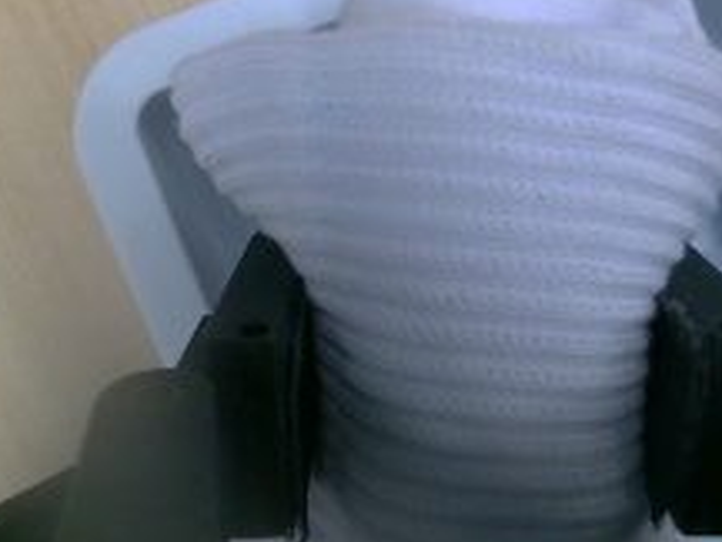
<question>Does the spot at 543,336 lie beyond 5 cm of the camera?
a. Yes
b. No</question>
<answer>a. Yes</answer>
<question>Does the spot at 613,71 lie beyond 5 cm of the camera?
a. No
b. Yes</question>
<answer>b. Yes</answer>
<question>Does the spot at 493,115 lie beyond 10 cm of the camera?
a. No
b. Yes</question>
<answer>a. No</answer>
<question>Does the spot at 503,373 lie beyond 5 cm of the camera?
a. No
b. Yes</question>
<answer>b. Yes</answer>
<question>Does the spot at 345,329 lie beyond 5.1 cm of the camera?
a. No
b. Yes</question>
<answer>b. Yes</answer>
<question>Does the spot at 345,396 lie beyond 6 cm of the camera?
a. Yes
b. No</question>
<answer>a. Yes</answer>
